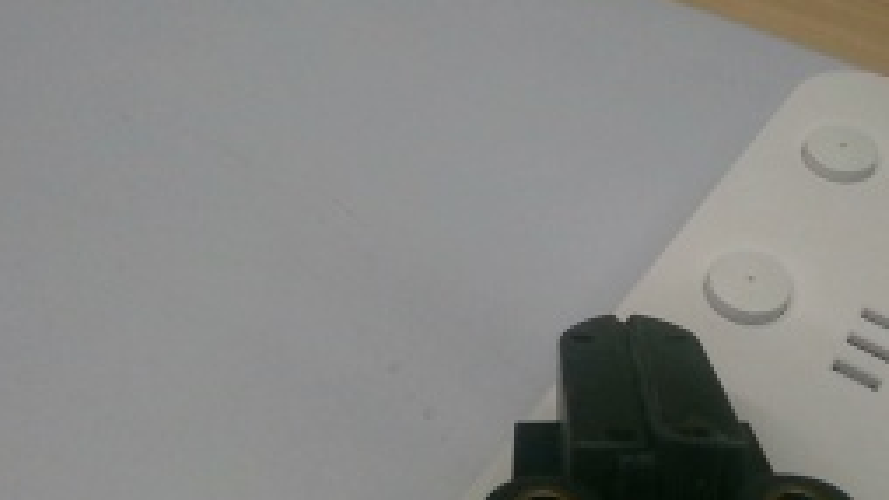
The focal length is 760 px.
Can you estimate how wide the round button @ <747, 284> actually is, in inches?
0.6 inches
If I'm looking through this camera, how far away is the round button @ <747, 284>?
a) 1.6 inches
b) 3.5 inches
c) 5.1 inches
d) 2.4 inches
c)
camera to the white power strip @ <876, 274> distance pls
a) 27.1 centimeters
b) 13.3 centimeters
b)
